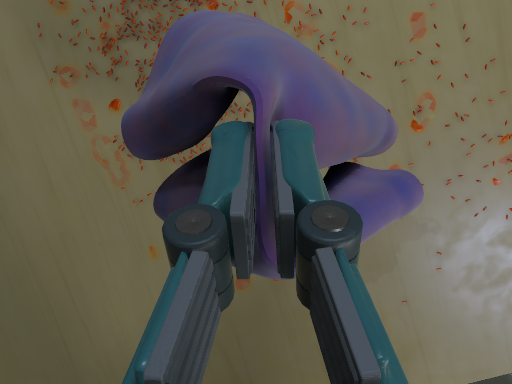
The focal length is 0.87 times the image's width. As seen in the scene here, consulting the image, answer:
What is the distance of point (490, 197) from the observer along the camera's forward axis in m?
0.47

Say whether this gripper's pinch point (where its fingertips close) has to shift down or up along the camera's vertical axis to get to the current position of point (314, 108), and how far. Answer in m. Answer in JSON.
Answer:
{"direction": "up", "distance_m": 0.026}

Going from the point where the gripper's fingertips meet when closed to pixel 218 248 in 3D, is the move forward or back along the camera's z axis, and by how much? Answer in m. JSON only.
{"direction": "back", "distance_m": 0.035}

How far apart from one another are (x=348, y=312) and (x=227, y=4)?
1.366ft

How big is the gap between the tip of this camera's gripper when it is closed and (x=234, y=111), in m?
0.33

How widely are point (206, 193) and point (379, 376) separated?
0.195 feet

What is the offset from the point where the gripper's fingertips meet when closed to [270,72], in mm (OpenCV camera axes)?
(2, -33, 2)

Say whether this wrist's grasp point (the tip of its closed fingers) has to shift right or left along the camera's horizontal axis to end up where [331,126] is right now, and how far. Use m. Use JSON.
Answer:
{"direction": "right", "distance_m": 0.026}

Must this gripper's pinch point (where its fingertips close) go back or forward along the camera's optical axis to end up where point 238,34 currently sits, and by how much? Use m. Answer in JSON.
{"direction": "forward", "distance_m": 0.036}

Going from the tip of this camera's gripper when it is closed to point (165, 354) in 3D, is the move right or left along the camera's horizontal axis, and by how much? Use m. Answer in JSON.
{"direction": "left", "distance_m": 0.018}

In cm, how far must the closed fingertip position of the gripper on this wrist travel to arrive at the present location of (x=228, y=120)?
33.6

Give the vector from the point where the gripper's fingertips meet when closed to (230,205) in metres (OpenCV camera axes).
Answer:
(-0.008, 0.007, -0.027)

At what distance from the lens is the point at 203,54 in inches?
6.58

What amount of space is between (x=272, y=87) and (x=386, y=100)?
351 mm

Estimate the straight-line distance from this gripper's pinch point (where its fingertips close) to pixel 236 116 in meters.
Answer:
0.34

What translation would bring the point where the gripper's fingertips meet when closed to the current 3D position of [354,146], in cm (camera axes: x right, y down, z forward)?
(4.0, -1.6, 5.8)

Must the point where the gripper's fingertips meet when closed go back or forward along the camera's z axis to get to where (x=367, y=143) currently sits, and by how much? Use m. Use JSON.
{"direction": "forward", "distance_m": 0.074}

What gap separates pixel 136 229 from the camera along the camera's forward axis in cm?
48.9

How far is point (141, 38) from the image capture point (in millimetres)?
450

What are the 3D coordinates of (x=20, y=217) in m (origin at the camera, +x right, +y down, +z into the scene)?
(-0.257, 0.028, 0.491)
